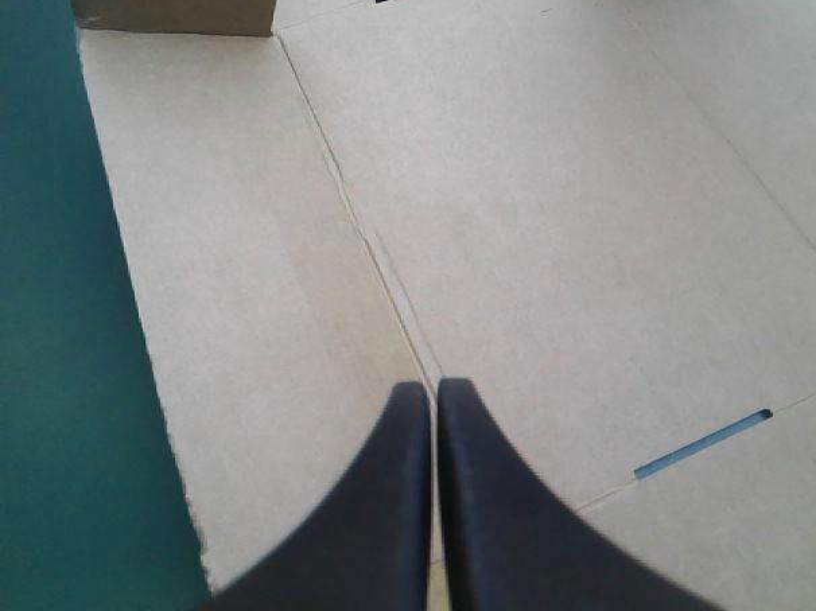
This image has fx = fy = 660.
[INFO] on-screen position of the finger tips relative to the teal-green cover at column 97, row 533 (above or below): Above
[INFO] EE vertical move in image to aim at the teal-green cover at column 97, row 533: Down
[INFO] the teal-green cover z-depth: 10.3 inches
